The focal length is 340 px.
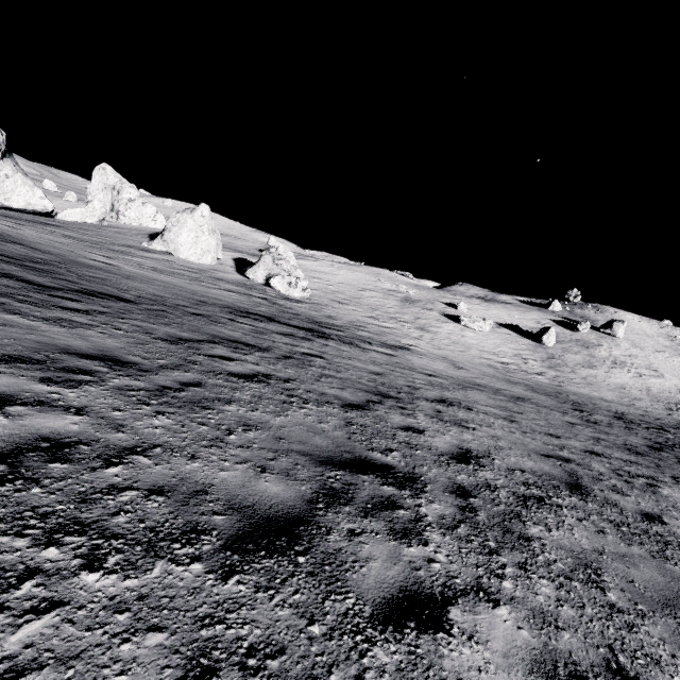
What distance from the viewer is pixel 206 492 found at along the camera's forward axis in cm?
289

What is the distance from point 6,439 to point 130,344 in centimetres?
358

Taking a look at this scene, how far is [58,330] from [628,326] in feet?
258

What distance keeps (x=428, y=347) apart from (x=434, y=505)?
22516mm

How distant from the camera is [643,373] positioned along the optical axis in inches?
1431

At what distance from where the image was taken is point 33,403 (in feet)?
11.0

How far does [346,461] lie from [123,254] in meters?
22.7

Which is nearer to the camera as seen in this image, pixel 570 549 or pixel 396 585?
pixel 396 585

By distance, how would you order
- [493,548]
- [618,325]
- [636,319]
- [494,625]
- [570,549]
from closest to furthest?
[494,625], [493,548], [570,549], [618,325], [636,319]

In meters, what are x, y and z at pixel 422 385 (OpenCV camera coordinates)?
(2.73, 1.50, 11.27)

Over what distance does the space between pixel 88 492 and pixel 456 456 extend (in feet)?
16.6

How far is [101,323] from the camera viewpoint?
6820 millimetres

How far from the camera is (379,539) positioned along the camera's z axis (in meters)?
2.99

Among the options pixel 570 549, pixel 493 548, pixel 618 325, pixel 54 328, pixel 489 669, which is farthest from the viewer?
pixel 618 325

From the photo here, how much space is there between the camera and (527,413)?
469 inches

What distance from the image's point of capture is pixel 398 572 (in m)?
2.67

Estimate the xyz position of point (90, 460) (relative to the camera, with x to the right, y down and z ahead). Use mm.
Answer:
(-2058, 996, 2809)

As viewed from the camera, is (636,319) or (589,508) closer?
(589,508)

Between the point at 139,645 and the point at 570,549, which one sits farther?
the point at 570,549

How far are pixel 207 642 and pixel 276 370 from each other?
5.90 metres

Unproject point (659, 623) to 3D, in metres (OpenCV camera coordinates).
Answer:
(2.88, 2.56, 3.07)

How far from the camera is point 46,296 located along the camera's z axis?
7449 millimetres

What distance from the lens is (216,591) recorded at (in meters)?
2.04
